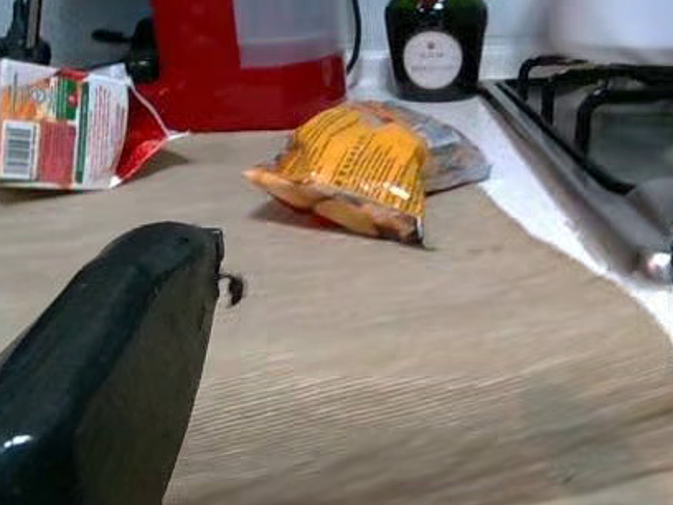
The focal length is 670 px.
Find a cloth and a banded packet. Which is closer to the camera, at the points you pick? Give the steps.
Cloth: at (462, 382), depth ≈ 20.4 cm
Banded packet: at (56, 129), depth ≈ 37.7 cm
Compare the depths: 20.4 < 37.7
Closer to the camera: cloth
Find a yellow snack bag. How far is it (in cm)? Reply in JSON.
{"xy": [350, 167], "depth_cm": 30.7}
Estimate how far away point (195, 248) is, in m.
0.088
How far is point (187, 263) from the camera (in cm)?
8.4
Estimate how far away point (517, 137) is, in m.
0.502
